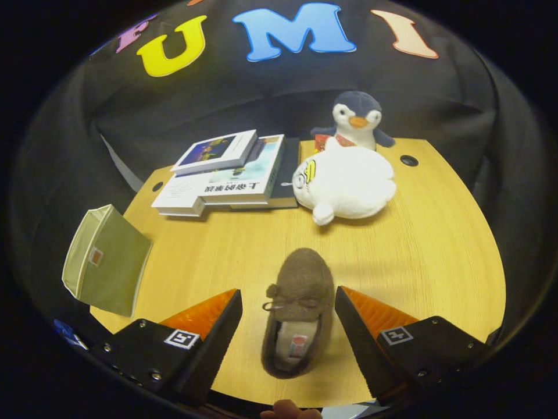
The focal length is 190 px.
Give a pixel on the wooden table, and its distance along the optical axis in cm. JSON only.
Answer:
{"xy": [422, 250], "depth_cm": 26.4}

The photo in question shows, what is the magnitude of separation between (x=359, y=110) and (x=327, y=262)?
0.326m

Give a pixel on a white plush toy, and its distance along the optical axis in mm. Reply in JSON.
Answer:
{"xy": [347, 183], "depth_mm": 290}

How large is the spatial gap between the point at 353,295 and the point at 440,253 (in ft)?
0.890

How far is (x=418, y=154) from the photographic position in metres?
0.461

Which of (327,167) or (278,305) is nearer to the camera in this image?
(278,305)

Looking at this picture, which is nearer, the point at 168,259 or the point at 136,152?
the point at 168,259

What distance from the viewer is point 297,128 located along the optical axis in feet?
2.004

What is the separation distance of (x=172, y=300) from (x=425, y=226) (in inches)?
21.64

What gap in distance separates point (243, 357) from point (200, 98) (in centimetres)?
83.8

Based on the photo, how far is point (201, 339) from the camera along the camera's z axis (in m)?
0.067

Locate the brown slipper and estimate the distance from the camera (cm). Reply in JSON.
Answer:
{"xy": [298, 311], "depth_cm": 20.1}

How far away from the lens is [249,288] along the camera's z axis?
12.07 inches

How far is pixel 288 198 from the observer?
0.391m

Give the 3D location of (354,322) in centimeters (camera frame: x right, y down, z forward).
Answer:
(4.5, 7.7, 8.8)

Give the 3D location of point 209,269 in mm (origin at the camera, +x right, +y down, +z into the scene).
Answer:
(-144, 139, 357)

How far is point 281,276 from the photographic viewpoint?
26.5 cm

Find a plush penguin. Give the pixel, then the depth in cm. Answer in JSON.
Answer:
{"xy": [356, 119], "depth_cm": 30.3}

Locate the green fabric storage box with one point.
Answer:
(106, 262)

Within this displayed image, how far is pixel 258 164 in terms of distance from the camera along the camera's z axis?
0.433 m

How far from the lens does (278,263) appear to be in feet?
1.086

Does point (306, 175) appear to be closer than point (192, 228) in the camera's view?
Yes
